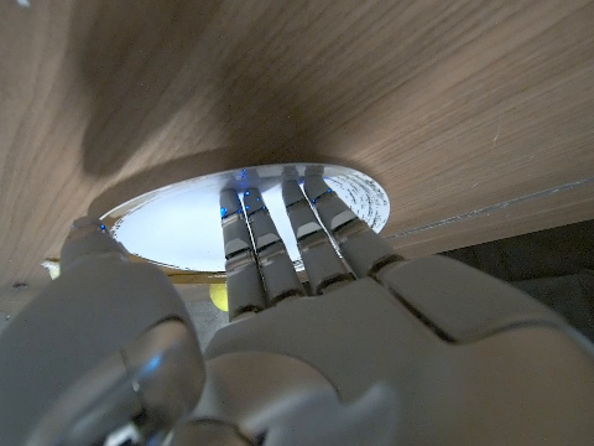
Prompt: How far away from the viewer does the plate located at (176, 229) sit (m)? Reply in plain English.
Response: The estimated depth of the plate located at (176, 229) from the camera is 0.183 metres.

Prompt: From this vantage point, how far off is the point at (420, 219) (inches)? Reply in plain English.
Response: The distance between the lens and the point at (420, 219) is 10.7 inches.

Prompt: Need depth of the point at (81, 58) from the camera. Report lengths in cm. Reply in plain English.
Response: The range from the camera to the point at (81, 58) is 7.7 centimetres.

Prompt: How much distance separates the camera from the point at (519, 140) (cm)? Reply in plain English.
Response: The depth of the point at (519, 140) is 16.9 centimetres.

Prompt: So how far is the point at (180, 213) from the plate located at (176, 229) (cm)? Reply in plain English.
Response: The real-world distance between the point at (180, 213) and the plate located at (176, 229) is approximately 2.4 centimetres.

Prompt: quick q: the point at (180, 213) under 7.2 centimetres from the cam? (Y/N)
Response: N

